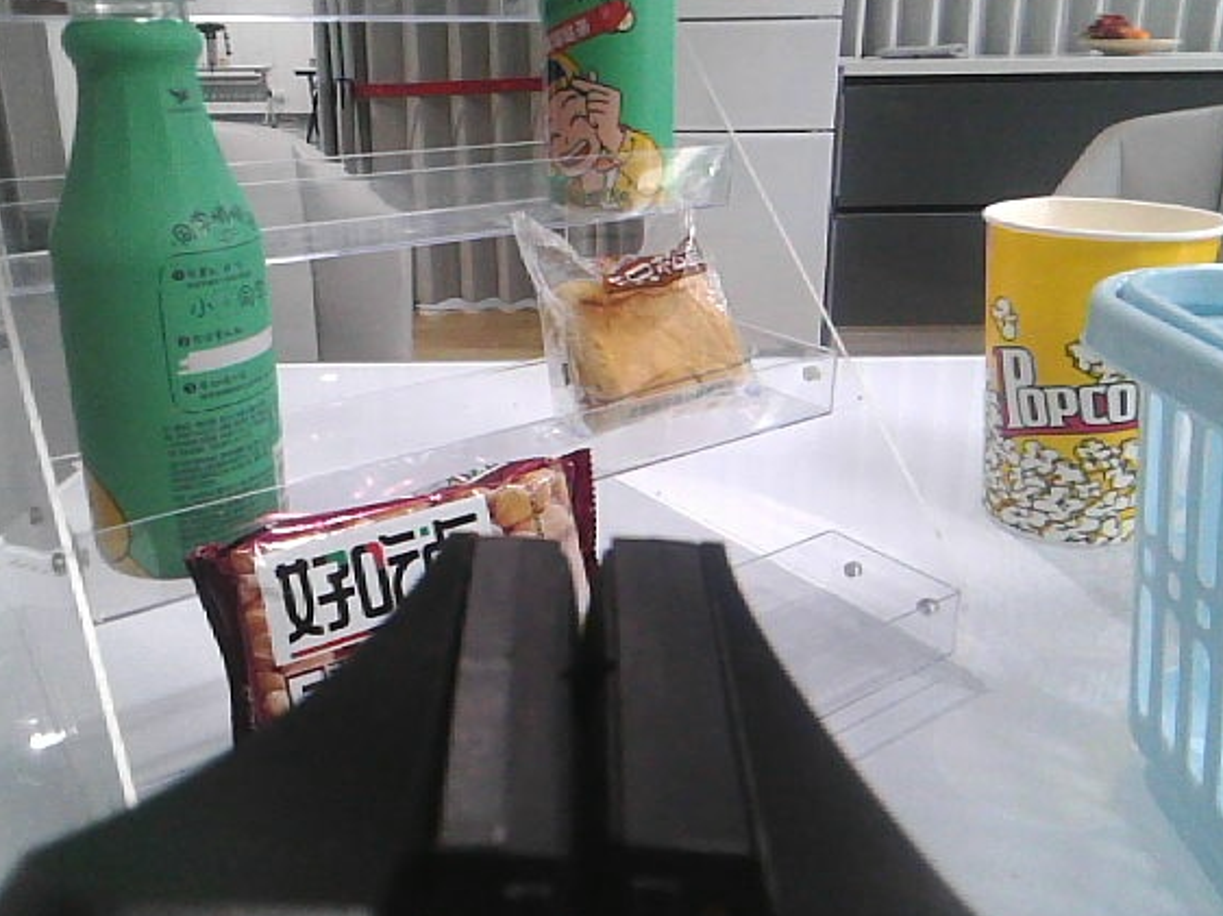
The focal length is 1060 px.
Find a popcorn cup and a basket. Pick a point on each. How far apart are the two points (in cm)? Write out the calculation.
Popcorn cup: pixel (1060, 414), depth ≈ 56.8 cm
Basket: pixel (1191, 333), depth ≈ 32.3 cm
Gap across the image ≈ 7.7 cm
Depth gap = 56.8 - 32.3 = 24.5 cm
Total distance = √(gap across the image² + depth gap²) = √(7.7² + 24.5²) = 25.7 cm
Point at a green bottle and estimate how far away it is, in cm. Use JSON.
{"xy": [157, 236], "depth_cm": 32.9}
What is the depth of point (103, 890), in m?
0.058
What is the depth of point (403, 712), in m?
0.080
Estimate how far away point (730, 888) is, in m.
0.069
